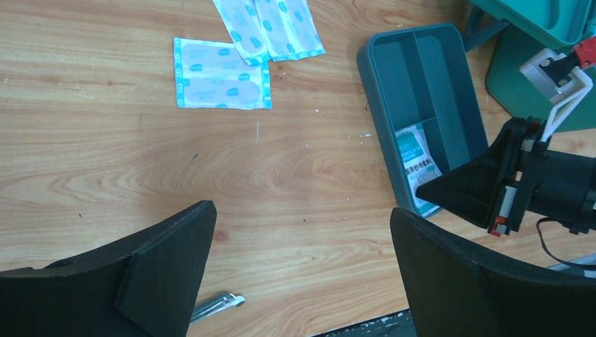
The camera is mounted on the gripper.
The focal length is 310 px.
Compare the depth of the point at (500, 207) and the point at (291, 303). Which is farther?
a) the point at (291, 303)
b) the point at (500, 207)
a
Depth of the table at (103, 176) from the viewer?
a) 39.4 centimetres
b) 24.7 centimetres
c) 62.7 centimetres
b
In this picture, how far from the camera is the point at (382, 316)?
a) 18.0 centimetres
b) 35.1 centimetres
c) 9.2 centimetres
b
